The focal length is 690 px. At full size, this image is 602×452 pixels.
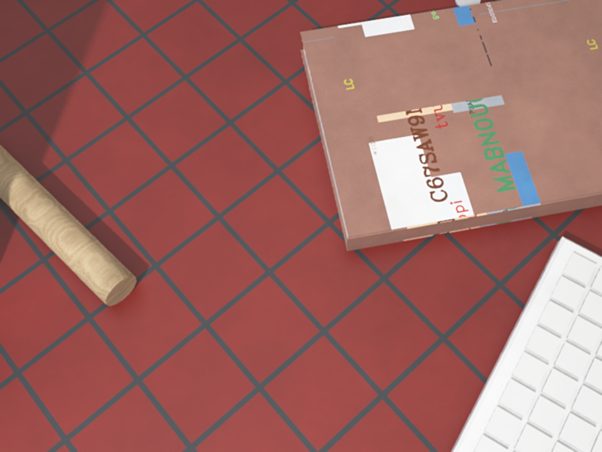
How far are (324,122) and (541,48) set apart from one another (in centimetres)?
17.1

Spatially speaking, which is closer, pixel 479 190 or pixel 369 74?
pixel 479 190

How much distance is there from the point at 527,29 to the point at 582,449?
0.971 feet

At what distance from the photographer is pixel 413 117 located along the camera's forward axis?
47.7 cm

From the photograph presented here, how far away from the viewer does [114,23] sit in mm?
541

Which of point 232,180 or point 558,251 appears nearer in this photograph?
point 558,251

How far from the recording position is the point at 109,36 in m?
0.536

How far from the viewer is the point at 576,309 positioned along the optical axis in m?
0.429

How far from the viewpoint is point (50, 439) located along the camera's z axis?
1.358 feet

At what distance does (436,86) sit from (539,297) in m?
0.164

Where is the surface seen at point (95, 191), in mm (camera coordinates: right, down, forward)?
(-144, -24, 481)

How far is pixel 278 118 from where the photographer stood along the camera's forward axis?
50.4 centimetres

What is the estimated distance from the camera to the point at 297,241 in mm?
464

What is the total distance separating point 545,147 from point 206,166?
235 millimetres

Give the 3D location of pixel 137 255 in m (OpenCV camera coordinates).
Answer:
(-0.110, 0.020, 0.461)

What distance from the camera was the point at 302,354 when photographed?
17.05 inches

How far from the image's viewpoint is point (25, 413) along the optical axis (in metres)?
0.420

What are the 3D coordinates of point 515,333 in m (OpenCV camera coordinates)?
(0.132, 0.066, 0.424)

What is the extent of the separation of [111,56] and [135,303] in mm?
202

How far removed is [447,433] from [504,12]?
1.014ft
